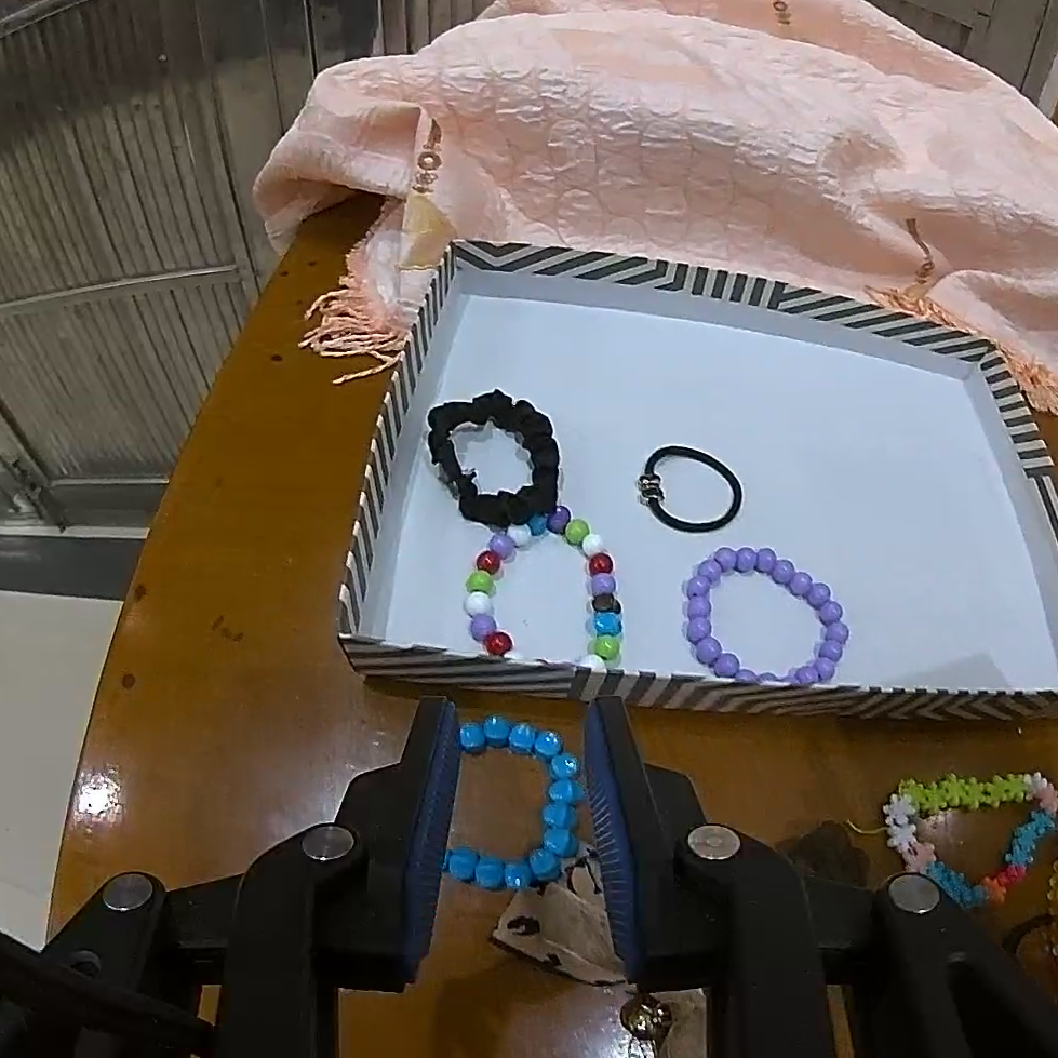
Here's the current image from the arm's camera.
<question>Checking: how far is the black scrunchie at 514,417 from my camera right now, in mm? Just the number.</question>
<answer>289</answer>
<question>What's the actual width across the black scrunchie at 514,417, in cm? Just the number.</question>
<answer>5.1</answer>
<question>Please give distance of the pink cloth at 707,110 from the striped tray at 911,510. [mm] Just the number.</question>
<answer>249</answer>
